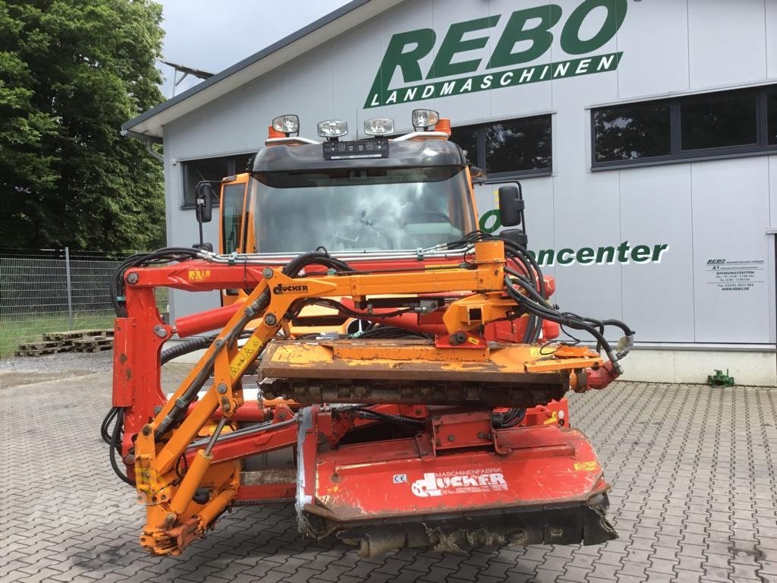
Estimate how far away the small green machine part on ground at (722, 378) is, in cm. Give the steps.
Opposite edges: (706, 380), (734, 378)
True size ~ 37.4 cm
Apparent size = sqrt((734 - 706)**2 + (380 - 378)**2) = 28 px
Focal length ~ 650 px
Depth = focal length * true size / apparent size = 650 * 37.4 / 28 = 868.2 cm
